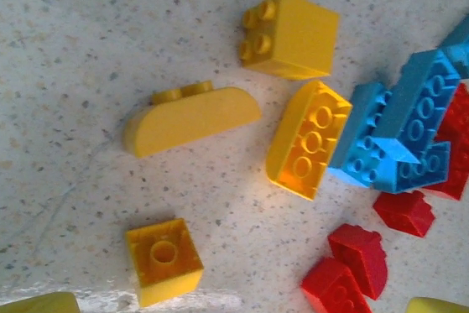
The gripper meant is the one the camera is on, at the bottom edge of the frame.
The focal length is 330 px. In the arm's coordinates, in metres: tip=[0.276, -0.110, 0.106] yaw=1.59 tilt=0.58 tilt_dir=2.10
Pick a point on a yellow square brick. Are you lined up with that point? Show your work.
Yellow square brick: at (163, 259)
Going straight down, the gripper lands at: (155, 228)
Offset right in the image: about 0.001 m
Offset up in the image: about -0.015 m
Image right, in the arm's axes = (cos(yaw), sin(yaw)) = (cos(1.59), sin(1.59)) = (-0.019, 1.000)
Image up, in the arm's axes = (-sin(yaw), cos(yaw)) = (-1.000, -0.019)
Move = offset right * image right + offset up * image up = 0.001 * (-0.019, 1.000) + (-0.015) * (-1.000, -0.019) = (0.015, 0.001) m
Goal = tip + move = (0.276, -0.110) + (0.015, 0.001) = (0.291, -0.109) m
Distance to move = sqrt(0.015^2 + 0.001^2) = 0.015 m
Lined up (within 0.02 m)? 0.015 < 0.02, so yes
